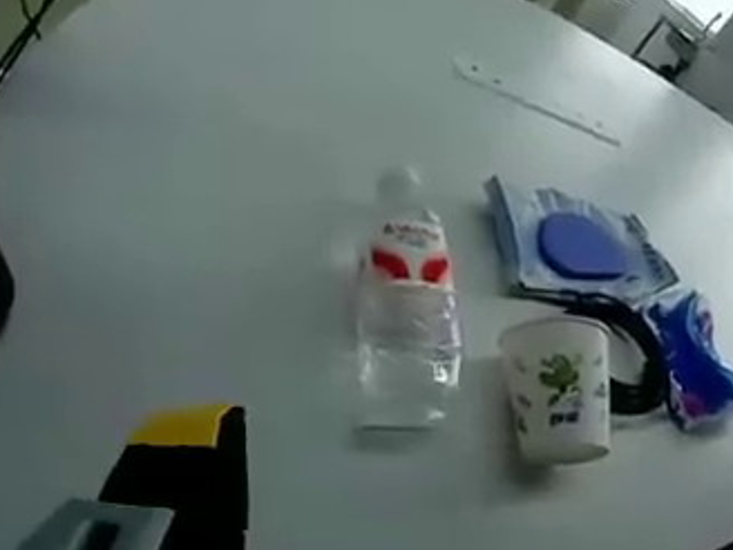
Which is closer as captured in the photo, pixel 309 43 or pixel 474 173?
pixel 474 173

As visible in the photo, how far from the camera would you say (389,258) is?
0.860 feet

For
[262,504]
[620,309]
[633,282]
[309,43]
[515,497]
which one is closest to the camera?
[262,504]

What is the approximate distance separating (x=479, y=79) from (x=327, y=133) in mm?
288

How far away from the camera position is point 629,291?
15.52 inches

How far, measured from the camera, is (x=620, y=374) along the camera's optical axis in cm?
33.8

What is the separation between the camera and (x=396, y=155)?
410 millimetres

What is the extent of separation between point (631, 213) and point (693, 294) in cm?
16.2

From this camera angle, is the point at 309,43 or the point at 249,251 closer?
the point at 249,251

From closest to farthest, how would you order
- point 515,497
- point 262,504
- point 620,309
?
point 262,504 < point 515,497 < point 620,309

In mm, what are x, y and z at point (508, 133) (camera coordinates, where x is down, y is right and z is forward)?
(-166, 162, 512)

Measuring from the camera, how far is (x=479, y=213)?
40.1 centimetres

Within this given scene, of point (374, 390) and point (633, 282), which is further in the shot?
point (633, 282)

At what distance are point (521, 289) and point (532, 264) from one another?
0.029 meters

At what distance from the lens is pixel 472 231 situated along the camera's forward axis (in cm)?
38.4

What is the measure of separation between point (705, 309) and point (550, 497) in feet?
0.955

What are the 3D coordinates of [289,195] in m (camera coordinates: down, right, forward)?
(-0.055, -0.058, 0.339)

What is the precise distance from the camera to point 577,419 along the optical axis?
23.5 cm

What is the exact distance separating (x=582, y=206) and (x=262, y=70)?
35.3cm

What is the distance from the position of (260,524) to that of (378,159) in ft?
0.981

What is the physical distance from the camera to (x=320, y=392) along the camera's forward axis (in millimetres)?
260

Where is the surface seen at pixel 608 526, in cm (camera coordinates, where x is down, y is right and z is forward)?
(17.5, 14.4, 25.1)

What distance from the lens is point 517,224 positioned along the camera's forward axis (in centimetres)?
39.2
